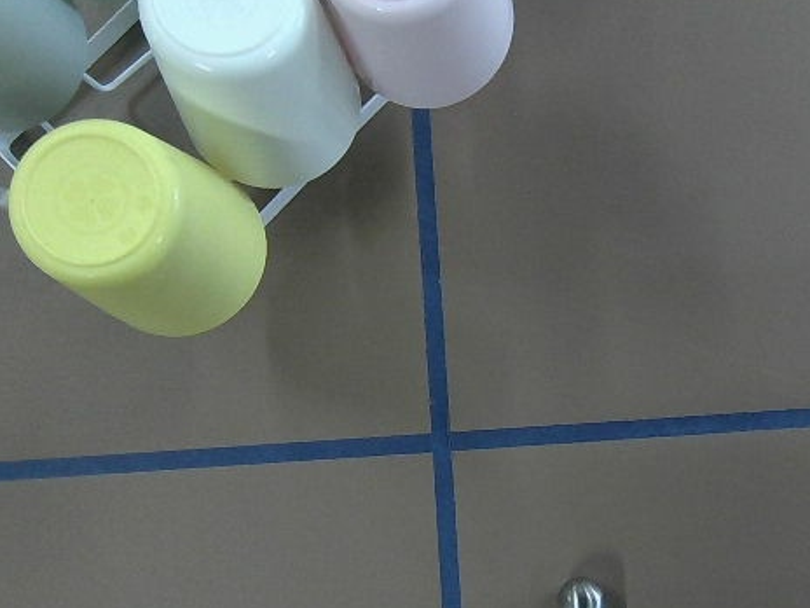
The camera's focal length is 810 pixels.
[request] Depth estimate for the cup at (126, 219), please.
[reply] 10.5 in
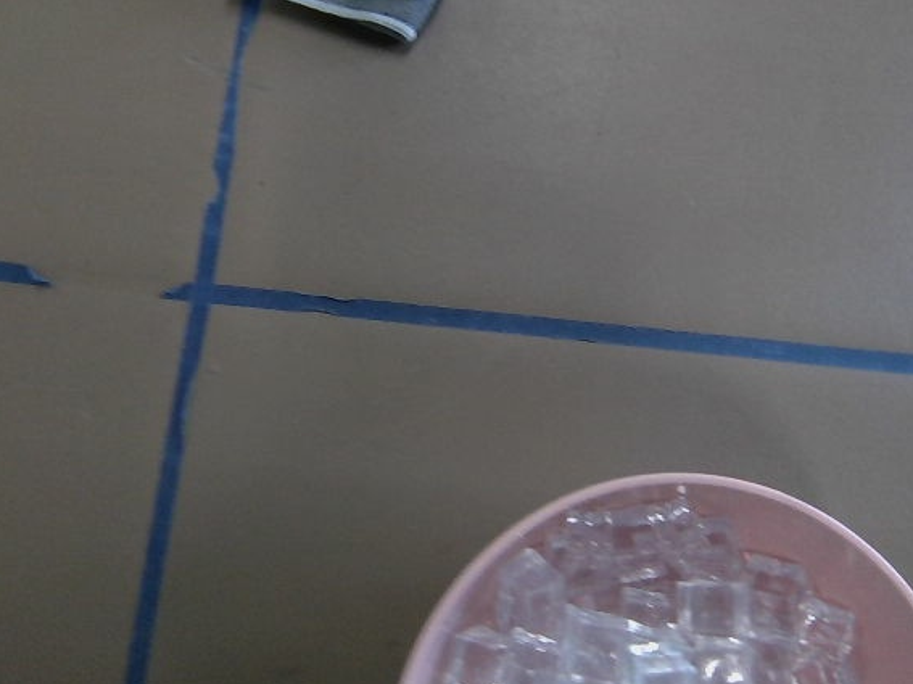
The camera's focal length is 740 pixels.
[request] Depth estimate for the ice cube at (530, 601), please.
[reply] 12.1 in
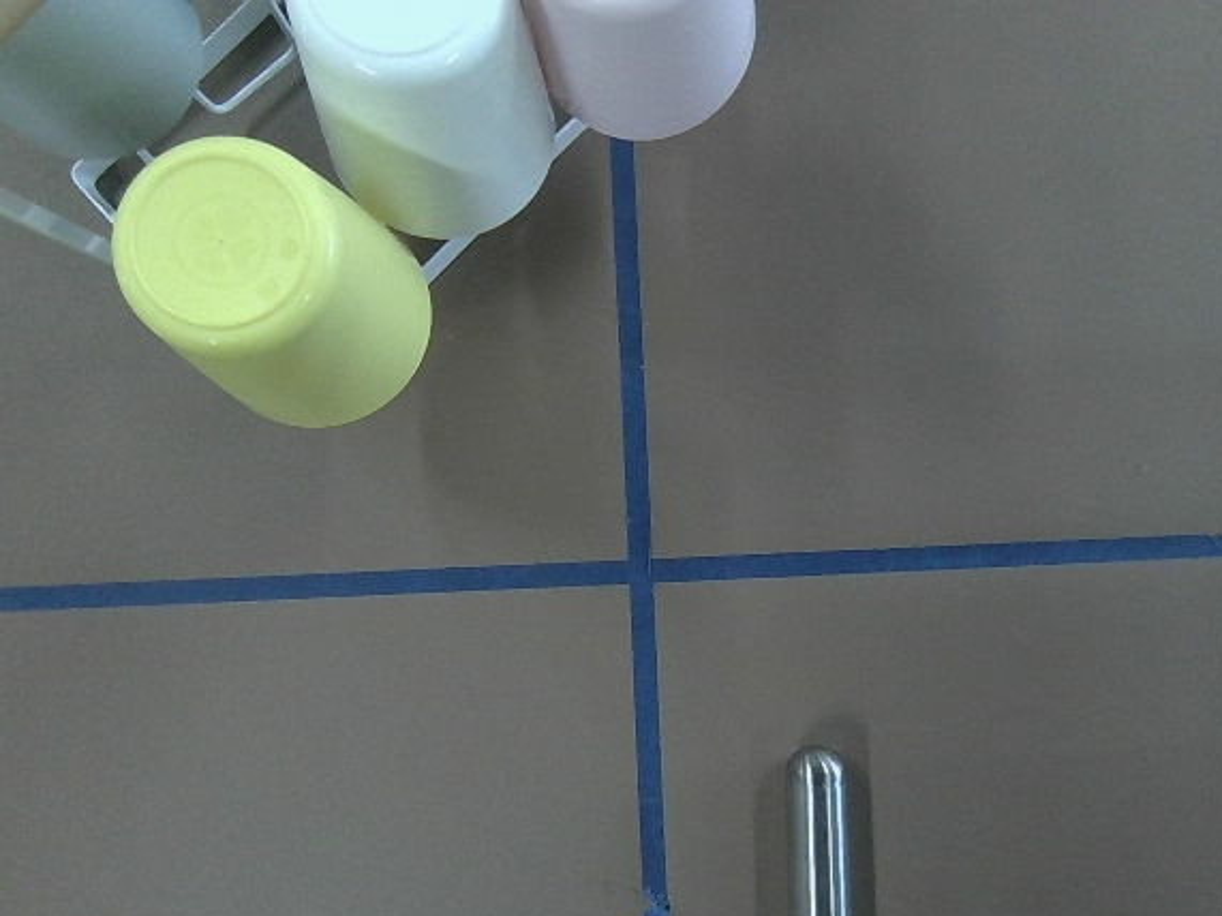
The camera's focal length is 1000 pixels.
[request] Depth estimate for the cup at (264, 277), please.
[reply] 9.9 in
